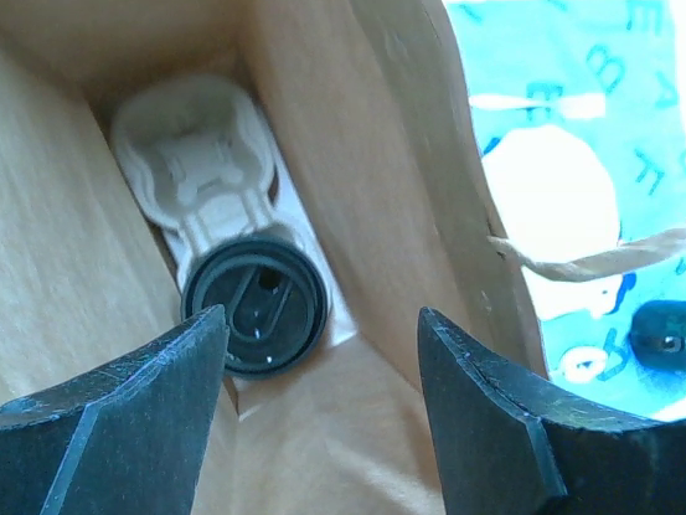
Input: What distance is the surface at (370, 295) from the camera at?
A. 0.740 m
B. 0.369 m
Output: B. 0.369 m
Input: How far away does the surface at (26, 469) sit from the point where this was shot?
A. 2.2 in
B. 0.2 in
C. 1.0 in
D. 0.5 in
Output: A. 2.2 in
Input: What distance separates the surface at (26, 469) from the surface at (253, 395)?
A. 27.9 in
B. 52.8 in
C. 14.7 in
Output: C. 14.7 in
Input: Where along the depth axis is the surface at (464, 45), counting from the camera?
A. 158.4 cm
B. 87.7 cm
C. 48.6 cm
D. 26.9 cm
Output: C. 48.6 cm
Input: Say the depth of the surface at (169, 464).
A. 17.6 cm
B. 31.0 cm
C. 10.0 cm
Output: C. 10.0 cm
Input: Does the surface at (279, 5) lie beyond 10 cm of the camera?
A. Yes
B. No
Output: A. Yes
